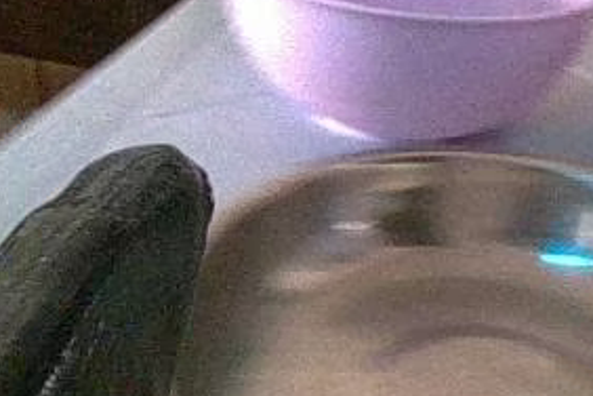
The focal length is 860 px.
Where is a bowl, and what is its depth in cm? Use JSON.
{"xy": [406, 22], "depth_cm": 24.2}
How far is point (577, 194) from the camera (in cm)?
24.3
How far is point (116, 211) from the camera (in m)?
0.077
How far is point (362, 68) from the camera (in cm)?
25.8
